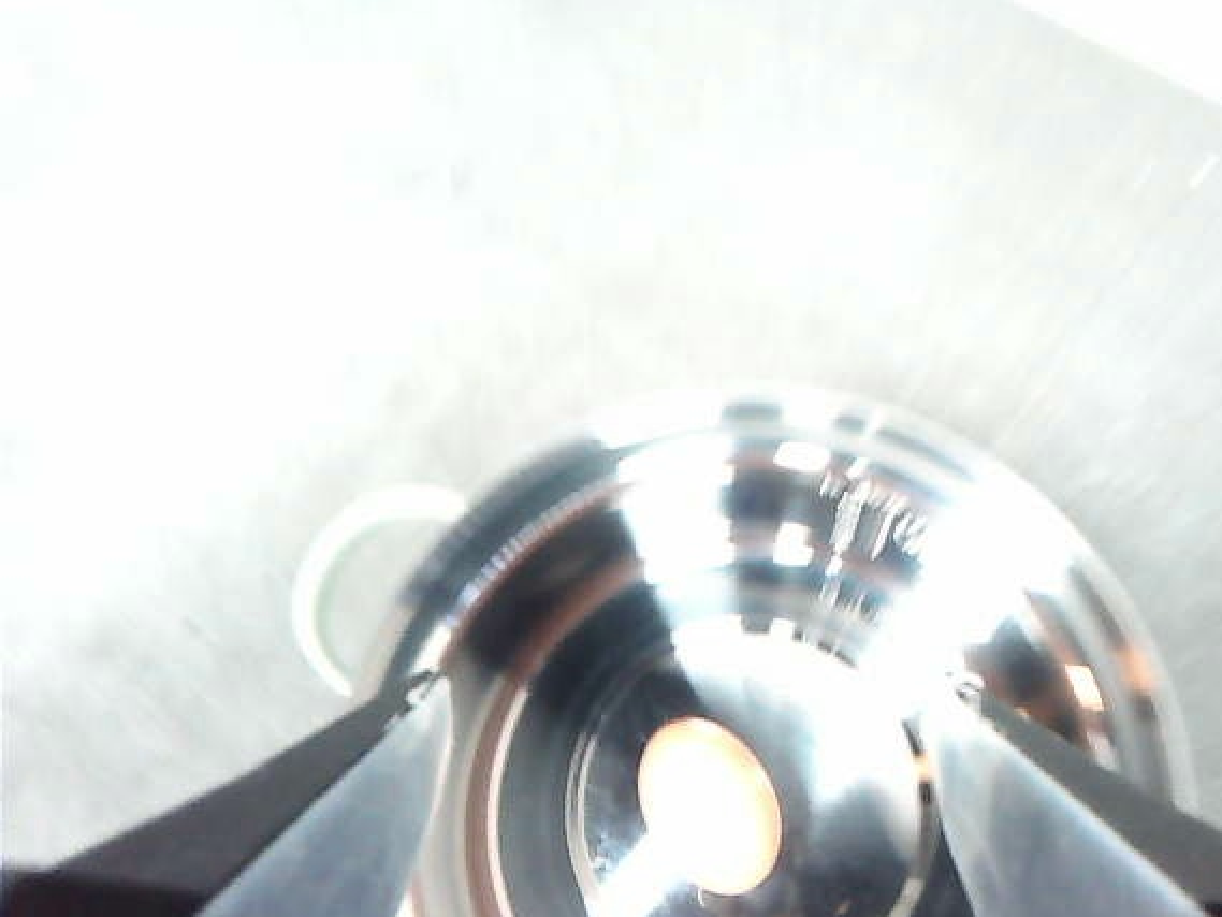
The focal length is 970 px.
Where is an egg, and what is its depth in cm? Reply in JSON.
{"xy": [709, 802], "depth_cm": 36.2}
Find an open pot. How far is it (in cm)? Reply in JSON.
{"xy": [795, 705], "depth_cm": 36.9}
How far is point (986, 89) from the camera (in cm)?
51.1
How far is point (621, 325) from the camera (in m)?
0.47
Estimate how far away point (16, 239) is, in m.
0.51
